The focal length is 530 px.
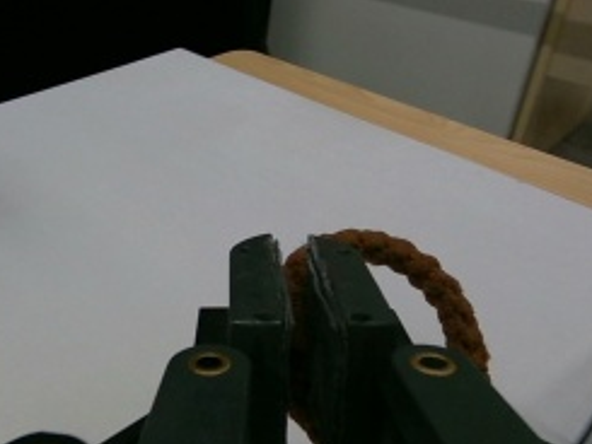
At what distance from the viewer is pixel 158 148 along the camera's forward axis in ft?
1.382

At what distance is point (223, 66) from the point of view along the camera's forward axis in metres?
0.570

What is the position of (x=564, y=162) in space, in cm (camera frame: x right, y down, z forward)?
(22.4, -4.9, 46.6)

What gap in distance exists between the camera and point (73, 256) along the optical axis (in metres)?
0.308

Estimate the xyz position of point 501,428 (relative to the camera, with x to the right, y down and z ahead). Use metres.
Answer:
(0.022, 0.022, 0.058)

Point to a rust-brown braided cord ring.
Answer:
[409,276]

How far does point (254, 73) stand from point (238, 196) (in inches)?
11.13

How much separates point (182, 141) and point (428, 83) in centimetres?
130.5

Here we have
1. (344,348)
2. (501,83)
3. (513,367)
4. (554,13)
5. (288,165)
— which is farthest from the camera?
(501,83)

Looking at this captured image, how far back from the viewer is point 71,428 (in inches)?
8.51

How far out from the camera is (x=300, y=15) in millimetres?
1756

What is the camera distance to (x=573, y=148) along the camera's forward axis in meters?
1.788

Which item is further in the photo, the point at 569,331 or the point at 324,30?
the point at 324,30

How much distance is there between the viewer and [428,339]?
0.882ft

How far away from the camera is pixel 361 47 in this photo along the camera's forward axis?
1.674 metres

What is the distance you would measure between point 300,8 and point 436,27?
1.527 ft

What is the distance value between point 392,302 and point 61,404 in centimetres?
17.4

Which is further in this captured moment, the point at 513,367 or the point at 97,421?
the point at 513,367
